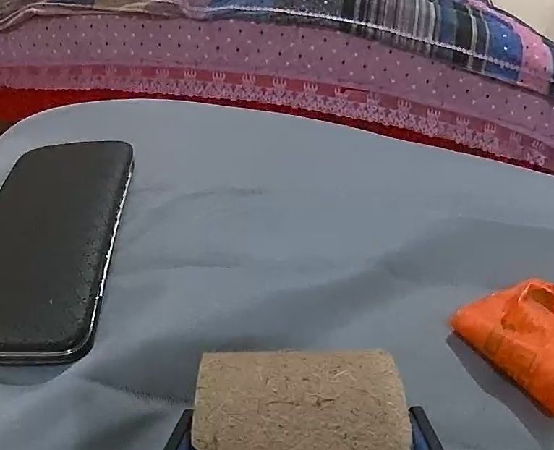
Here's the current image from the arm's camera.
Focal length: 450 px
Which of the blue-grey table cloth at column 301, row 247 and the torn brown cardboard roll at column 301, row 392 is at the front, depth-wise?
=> torn brown cardboard roll
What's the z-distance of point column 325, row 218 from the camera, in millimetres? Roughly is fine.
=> 241
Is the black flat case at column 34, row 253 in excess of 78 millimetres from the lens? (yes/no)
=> yes
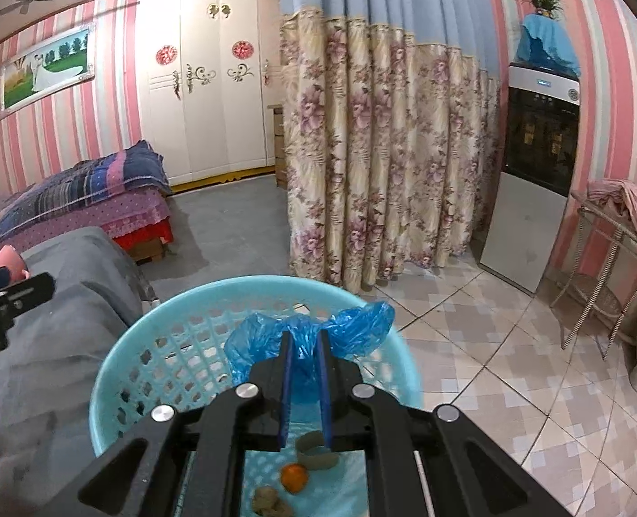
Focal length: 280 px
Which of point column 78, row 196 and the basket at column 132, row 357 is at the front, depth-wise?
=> basket at column 132, row 357
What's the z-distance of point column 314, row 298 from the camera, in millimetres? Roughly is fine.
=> 270
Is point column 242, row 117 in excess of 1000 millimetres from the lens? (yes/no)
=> yes
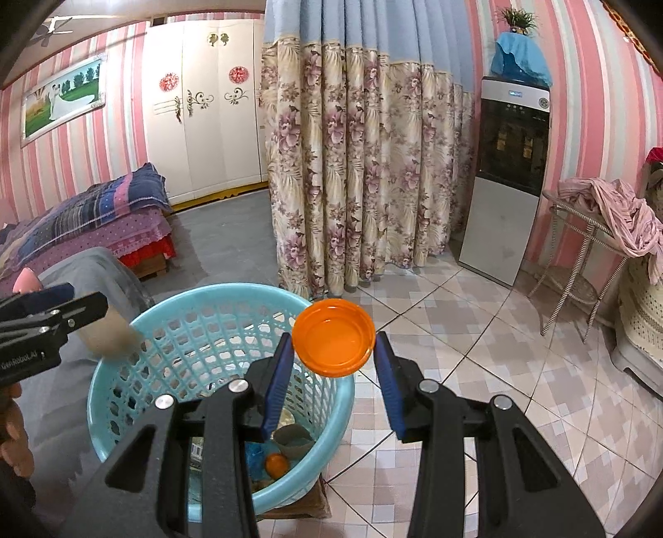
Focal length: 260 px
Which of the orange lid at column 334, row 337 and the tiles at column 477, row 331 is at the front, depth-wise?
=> orange lid
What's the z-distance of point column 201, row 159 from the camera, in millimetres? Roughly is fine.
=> 2188
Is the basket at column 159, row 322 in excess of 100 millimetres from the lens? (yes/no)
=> yes
